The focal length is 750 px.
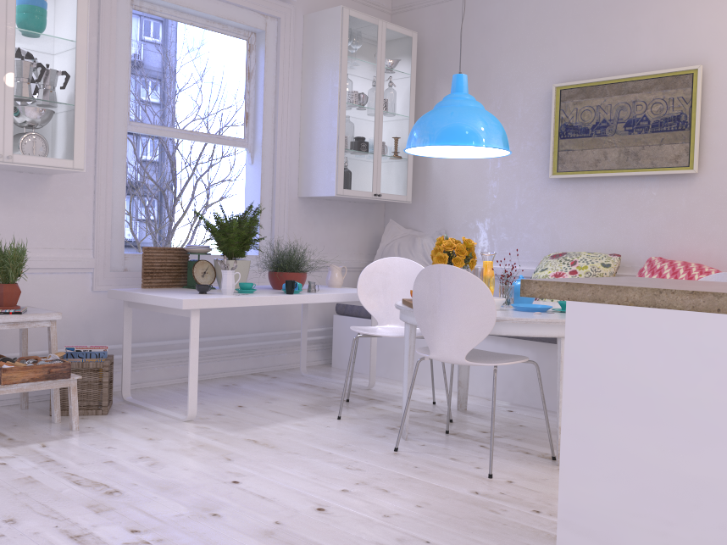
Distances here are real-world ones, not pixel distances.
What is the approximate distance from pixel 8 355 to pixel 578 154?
11.8 ft

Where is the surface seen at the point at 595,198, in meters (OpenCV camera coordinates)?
(1.51, -0.48, 4.87)

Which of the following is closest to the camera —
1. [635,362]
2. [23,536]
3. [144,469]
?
[635,362]

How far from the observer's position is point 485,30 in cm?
546

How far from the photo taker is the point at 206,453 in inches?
127

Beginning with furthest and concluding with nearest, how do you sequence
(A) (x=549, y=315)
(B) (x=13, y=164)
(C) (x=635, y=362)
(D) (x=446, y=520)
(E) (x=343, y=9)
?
(E) (x=343, y=9)
(B) (x=13, y=164)
(A) (x=549, y=315)
(D) (x=446, y=520)
(C) (x=635, y=362)

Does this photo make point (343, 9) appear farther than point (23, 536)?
Yes

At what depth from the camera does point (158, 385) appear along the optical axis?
463 cm

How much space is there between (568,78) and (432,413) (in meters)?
2.46

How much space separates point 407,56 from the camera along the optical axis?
18.6 ft

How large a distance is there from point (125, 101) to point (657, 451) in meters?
3.77

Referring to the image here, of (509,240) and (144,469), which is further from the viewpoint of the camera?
(509,240)

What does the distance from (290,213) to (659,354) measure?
3973 mm

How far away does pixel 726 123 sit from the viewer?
14.1 ft

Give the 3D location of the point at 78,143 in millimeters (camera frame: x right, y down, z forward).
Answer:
(-1455, -658, 3850)

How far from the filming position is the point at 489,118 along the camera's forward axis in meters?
3.76

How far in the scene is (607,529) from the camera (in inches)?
69.6

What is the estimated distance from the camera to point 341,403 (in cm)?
392

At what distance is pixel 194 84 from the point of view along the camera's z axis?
495cm

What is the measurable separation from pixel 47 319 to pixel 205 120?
6.39 ft

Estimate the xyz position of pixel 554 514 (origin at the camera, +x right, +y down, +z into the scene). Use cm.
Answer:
(67, 84, 262)

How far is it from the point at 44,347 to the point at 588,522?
3318 millimetres

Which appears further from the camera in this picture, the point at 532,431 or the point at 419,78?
the point at 419,78
